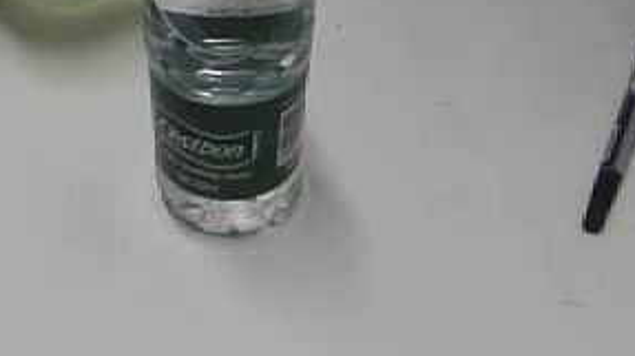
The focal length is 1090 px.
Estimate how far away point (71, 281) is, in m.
0.42
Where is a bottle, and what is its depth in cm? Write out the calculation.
Position in the image: (228, 21)
Edge pixels: (147, 11), (313, 11)
Size in the image = 313 - 147 = 166 px
Real size ≈ 5.5 cm
Depth = focal length * real size / size in the image = 1090 * 5.5 / 166 = 36.1 cm
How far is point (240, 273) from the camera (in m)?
0.42
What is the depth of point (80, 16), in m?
0.51
